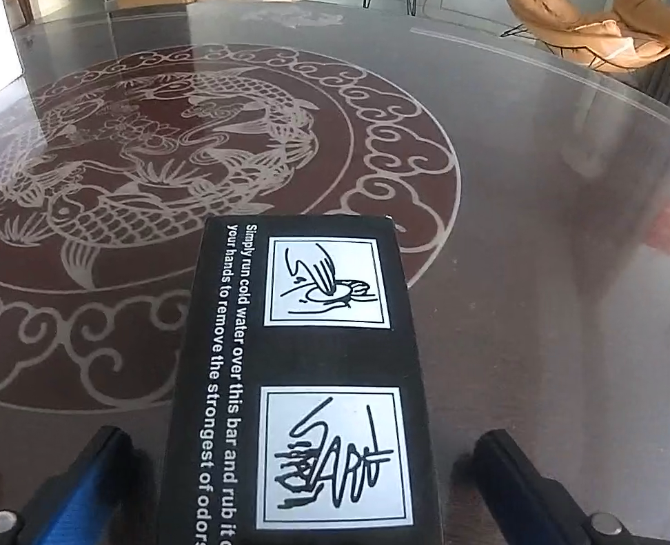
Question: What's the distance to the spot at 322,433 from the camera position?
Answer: About 88 millimeters from the camera.

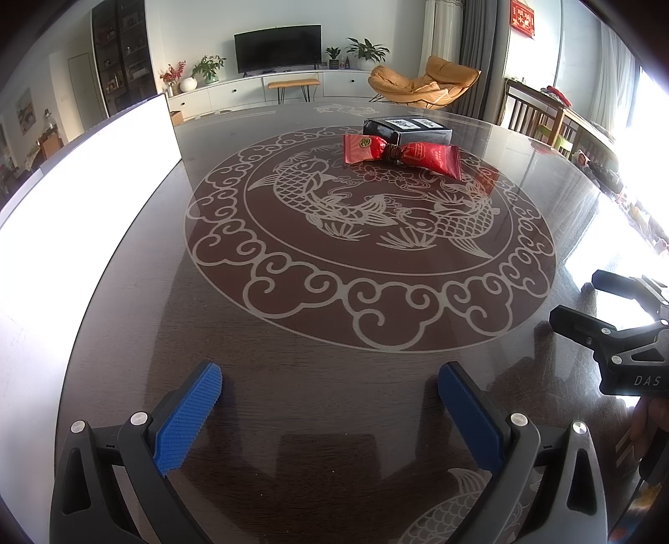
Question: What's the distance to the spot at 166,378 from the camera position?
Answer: About 104 millimeters from the camera.

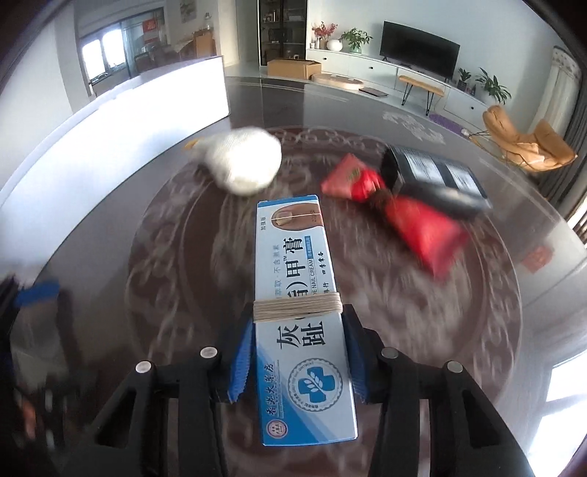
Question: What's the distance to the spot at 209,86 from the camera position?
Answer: About 228 millimeters from the camera.

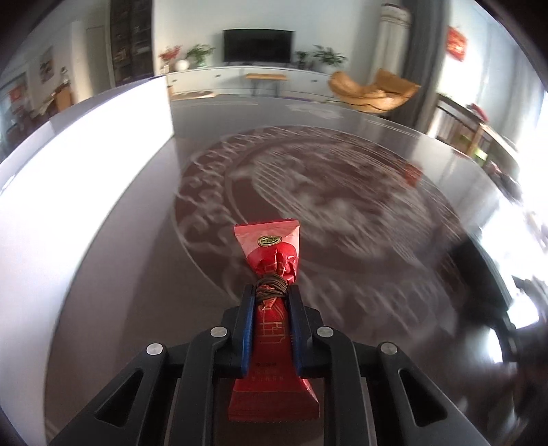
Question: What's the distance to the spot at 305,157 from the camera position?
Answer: About 247 millimeters from the camera.

